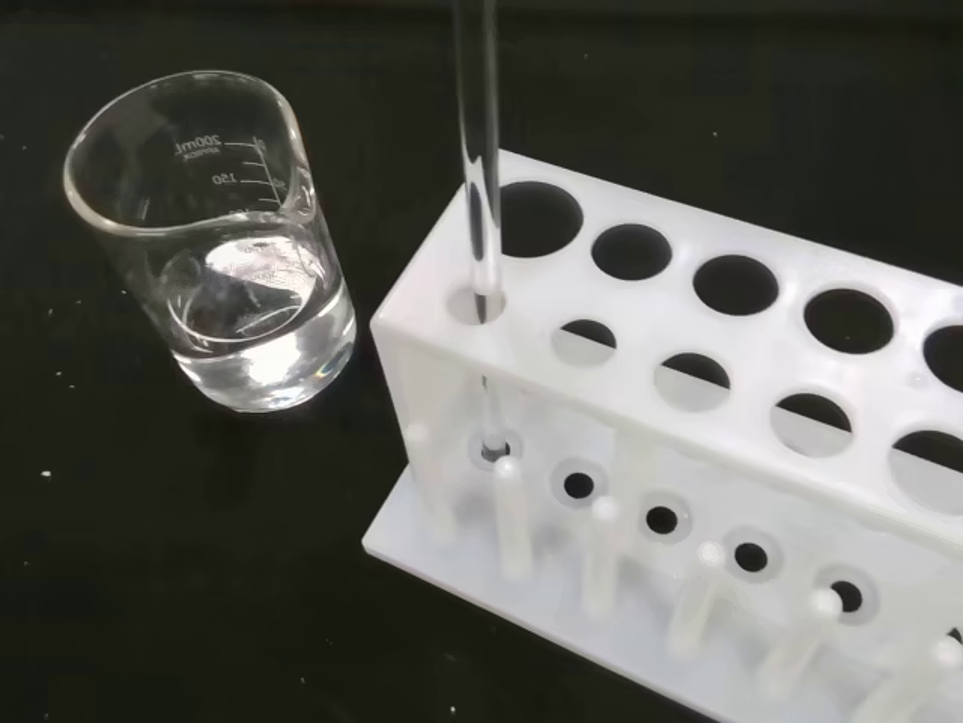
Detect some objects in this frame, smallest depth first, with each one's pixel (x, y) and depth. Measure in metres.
white test tube rack: [673, 457], 0.299 m
glass beaker: [197, 187], 0.314 m

